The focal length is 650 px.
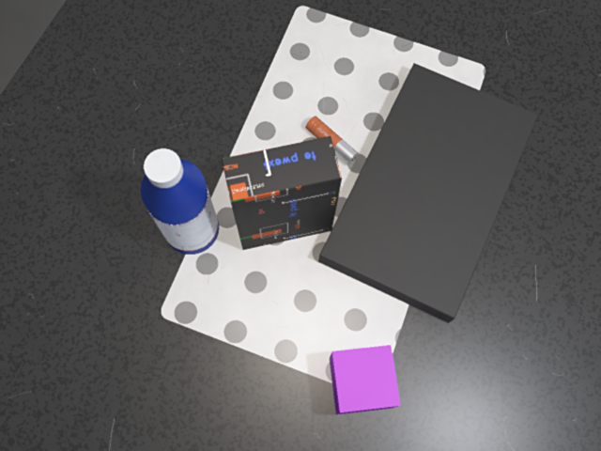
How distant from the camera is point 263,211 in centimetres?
59.6

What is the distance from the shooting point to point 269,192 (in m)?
0.556

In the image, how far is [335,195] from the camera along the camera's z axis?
60.0cm

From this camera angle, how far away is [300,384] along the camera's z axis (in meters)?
0.655

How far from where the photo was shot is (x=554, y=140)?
2.436 ft

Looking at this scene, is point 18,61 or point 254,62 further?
point 18,61

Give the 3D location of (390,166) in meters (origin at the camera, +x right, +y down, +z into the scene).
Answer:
(0.096, -0.063, 0.698)

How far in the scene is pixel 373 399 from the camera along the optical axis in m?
0.597

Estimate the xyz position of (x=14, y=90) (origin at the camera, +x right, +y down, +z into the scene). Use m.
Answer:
(-0.330, -0.155, 0.753)

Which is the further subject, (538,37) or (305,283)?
(538,37)

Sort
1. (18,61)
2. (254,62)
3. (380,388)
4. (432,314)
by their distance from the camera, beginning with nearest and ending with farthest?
(380,388)
(432,314)
(254,62)
(18,61)

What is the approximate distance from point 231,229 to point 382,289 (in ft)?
0.569

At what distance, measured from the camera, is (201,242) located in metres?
0.667

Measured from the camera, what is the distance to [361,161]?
2.397ft

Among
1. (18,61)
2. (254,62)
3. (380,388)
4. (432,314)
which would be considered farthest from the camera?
(18,61)

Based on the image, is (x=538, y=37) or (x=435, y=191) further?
(x=538, y=37)

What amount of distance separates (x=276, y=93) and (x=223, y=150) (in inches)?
3.66

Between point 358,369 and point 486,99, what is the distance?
1.102 ft

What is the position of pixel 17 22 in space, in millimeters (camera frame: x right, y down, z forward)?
(-801, -575, 1847)

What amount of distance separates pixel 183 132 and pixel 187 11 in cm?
16.1

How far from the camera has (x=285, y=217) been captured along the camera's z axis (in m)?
0.626

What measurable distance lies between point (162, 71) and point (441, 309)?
416 mm

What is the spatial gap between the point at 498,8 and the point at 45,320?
24.89 inches
